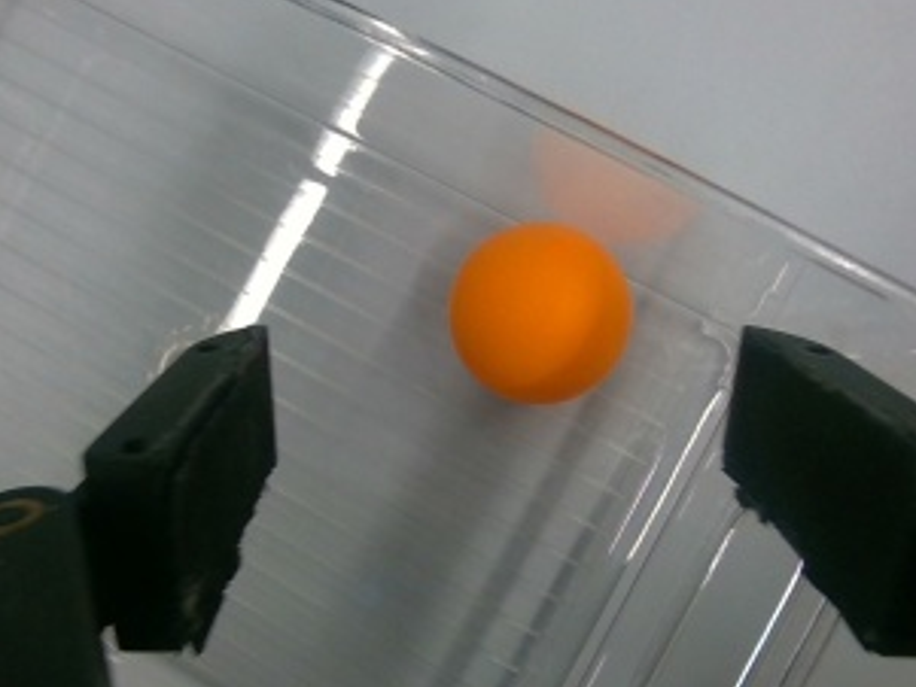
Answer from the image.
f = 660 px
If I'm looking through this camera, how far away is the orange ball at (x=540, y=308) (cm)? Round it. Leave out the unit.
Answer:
13
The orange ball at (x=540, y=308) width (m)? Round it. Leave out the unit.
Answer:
0.04
